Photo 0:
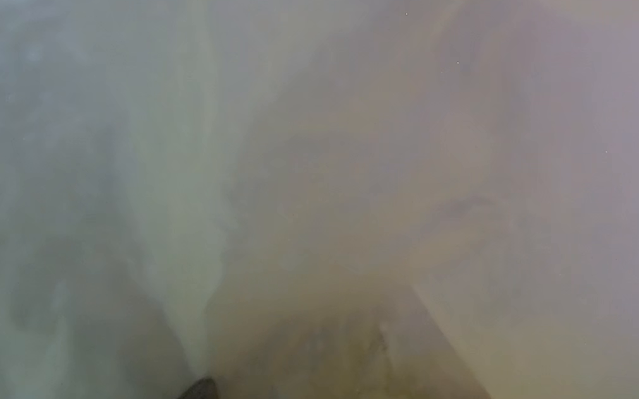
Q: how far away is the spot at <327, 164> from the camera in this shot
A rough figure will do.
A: 11 cm
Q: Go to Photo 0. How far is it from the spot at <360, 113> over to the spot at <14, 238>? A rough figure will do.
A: 7 cm
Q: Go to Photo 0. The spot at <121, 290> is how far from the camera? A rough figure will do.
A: 10 cm
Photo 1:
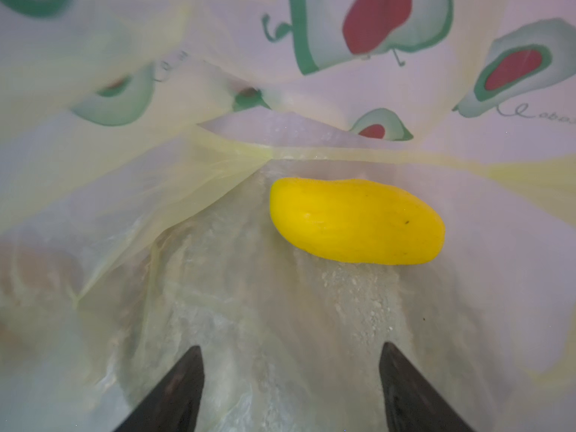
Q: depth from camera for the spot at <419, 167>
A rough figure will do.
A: 24 cm
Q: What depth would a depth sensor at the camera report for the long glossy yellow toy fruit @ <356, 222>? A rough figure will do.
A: 17 cm
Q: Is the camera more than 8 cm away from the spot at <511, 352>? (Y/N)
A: Y
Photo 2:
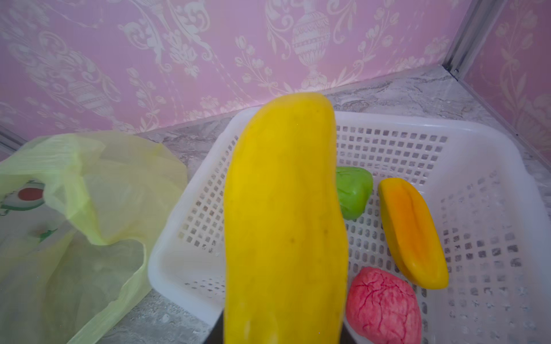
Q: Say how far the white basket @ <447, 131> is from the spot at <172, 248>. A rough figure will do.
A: 35 cm
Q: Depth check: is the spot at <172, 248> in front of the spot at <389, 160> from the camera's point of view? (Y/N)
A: Y
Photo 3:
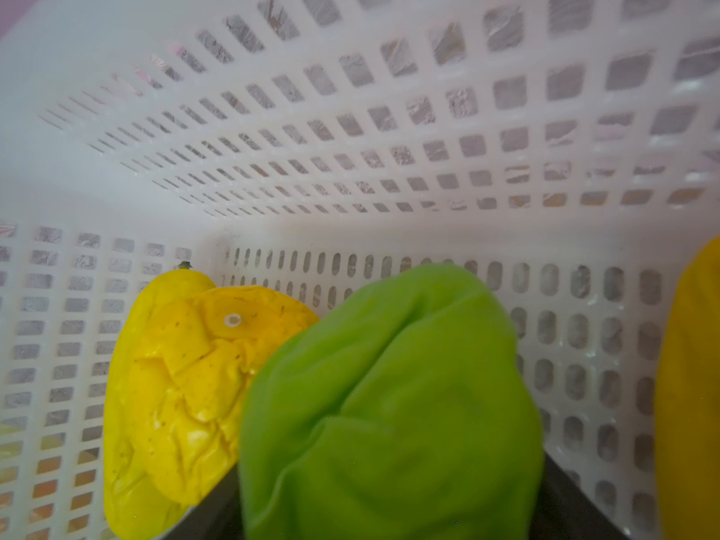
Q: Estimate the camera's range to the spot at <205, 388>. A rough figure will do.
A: 11 cm
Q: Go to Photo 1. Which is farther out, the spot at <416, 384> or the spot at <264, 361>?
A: the spot at <264, 361>
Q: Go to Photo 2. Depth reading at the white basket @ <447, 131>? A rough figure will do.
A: 23 cm
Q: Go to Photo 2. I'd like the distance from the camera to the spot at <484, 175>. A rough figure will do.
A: 21 cm
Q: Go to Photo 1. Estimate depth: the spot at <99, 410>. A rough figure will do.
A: 15 cm
